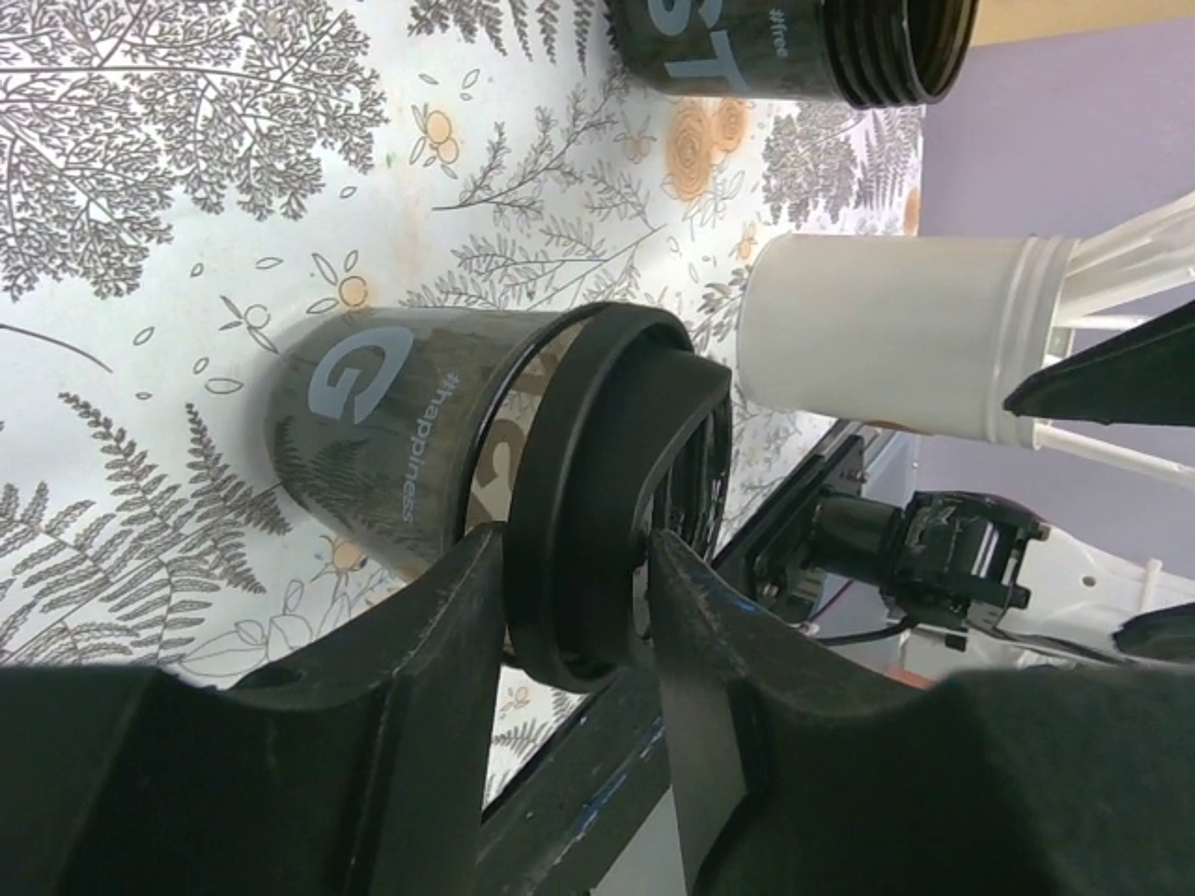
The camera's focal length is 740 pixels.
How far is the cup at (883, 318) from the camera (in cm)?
36.6
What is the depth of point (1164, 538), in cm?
68.2
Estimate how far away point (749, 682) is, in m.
0.07
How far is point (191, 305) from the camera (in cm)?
18.6
